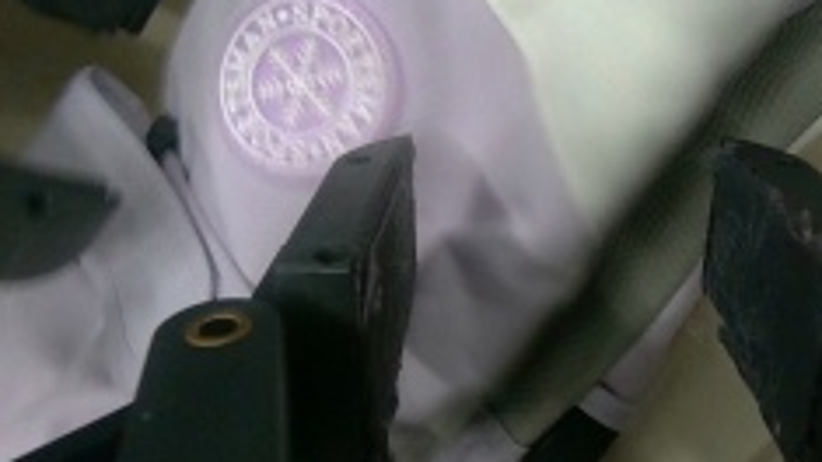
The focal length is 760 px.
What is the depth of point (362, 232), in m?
0.075
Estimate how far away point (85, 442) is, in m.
0.062
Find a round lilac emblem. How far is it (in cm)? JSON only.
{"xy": [302, 82], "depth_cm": 11.1}
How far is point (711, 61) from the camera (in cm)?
11.4
